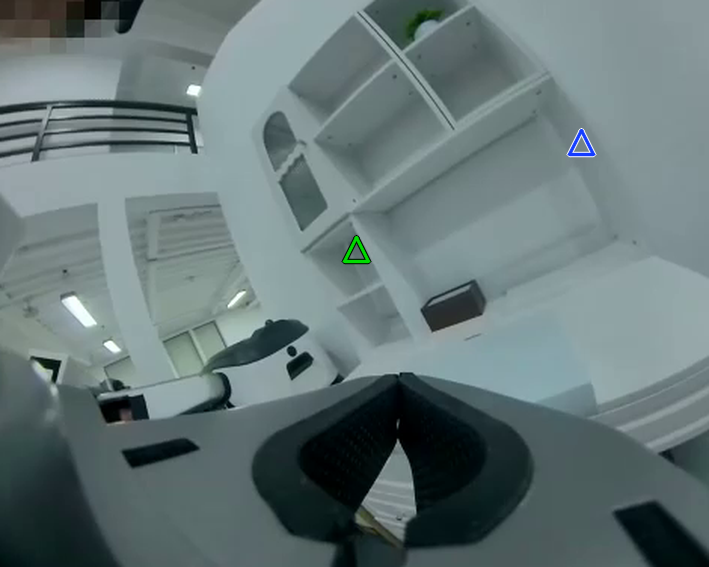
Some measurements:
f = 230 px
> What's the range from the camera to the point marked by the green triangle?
About 40.4 inches from the camera.
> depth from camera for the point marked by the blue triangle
13.3 inches, roughly.
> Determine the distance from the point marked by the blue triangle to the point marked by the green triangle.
The distance is about 35.8 inches.
